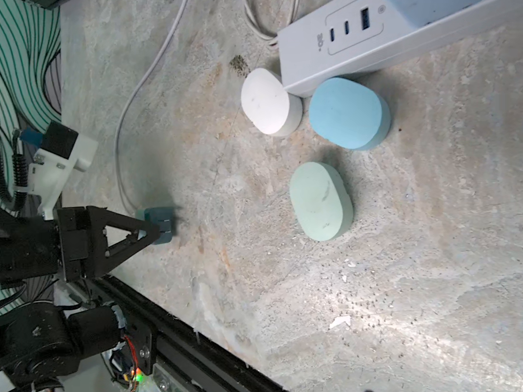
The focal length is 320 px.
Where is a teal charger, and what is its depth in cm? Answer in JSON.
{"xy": [349, 114], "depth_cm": 22.4}
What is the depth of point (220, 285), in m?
0.360
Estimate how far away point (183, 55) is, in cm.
37.1
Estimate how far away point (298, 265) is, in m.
0.292
